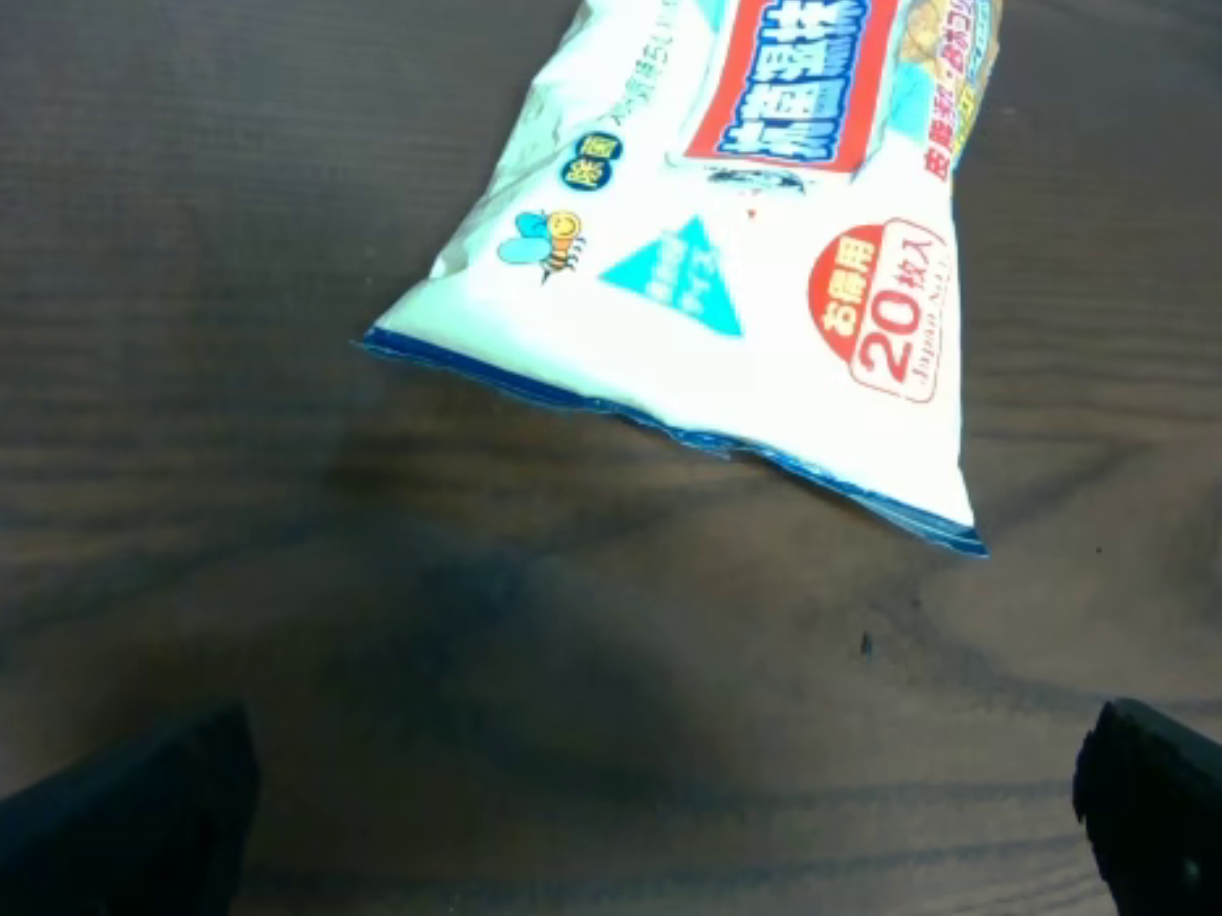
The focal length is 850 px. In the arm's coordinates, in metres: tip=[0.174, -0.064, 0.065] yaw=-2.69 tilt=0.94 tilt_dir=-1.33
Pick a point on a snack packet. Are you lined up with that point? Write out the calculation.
Snack packet: at (694, 278)
Spot straight below the gripper: (545, 794)
Offset right in the image ≈ 0.021 m
Offset up in the image ≈ 0.101 m
Image right, in the arm's axes = (cos(yaw), sin(yaw)) = (cos(-2.69), sin(-2.69)) = (-0.900, -0.436)
Image up, in the arm's axes = (-sin(yaw), cos(yaw)) = (0.436, -0.900)
Move = offset right × image right + offset up × image up = 0.021 × (-0.900, -0.436) + 0.101 × (0.436, -0.900) = (0.025, -0.100) m
New position = tip + move = (0.174, -0.064) + (0.025, -0.100) = (0.199, -0.164) m
Length of the move = √(0.025² + (-0.100)²) = 0.103 m
Lined up (within 0.02 m)? 0.103 ≥ 0.02, so no
